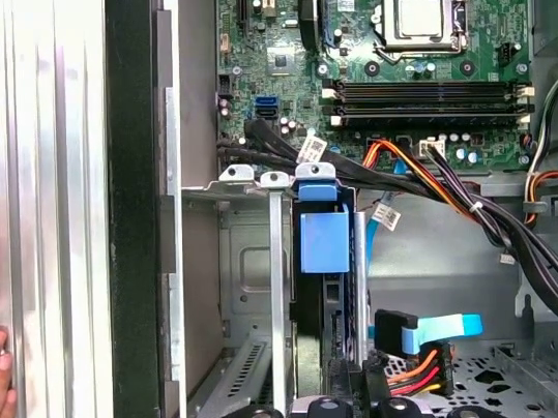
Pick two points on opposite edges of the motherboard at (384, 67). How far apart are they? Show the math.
Physical size ~ 24.2 cm
Edges: (218, 67), (528, 67)
Size in pixels = 528 - 218 = 310 px
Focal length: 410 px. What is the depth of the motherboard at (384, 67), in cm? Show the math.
Distance = focal length * physical size / size in pixels = 410 * 24.2 / 310 = 32.0 cm
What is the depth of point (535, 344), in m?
0.323
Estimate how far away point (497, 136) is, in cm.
32.1
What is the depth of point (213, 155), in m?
0.306
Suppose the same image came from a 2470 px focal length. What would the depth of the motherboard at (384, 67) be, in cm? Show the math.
Distance = focal length * physical size / size in pixels = 2470 * 24.2 / 310 = 192.8 cm
